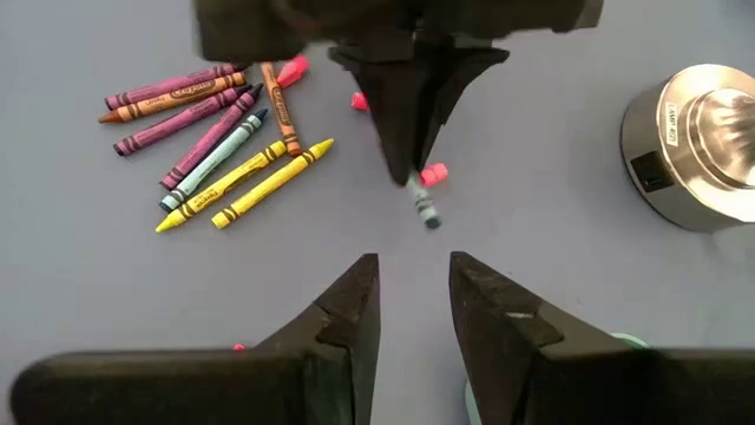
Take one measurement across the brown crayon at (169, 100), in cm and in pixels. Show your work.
Physical size ≈ 9.1 cm
Opposite edges: (101, 121), (244, 77)
Size in the image = √((244 - 101)² + (121 - 77)²) = 150 px
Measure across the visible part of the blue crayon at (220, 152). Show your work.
Physical size ≈ 8.9 cm
Opposite edges: (163, 209), (266, 109)
Size in the image = √((266 - 163)² + (209 - 109)²) = 144 px
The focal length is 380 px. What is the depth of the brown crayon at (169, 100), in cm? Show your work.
Depth = focal length · physical size / size in the image = 380 · 9.1 / 150 = 23.1 cm
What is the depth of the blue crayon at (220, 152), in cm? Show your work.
Depth = focal length · physical size / size in the image = 380 · 8.9 / 144 = 23.5 cm
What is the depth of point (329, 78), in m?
0.272
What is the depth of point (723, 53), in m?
0.351
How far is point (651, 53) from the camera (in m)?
0.335
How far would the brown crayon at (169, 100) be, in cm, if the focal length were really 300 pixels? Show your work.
Depth = focal length · physical size / size in the image = 300 · 9.1 / 150 = 18.2 cm
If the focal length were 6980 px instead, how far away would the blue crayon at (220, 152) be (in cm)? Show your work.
Depth = focal length · physical size / size in the image = 6980 · 8.9 / 144 = 431.4 cm
